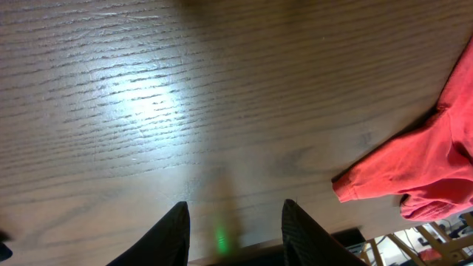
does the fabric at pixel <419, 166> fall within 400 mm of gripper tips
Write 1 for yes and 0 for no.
1
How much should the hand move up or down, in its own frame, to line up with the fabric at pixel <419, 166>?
down by 60 mm
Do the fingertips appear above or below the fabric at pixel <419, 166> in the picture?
below
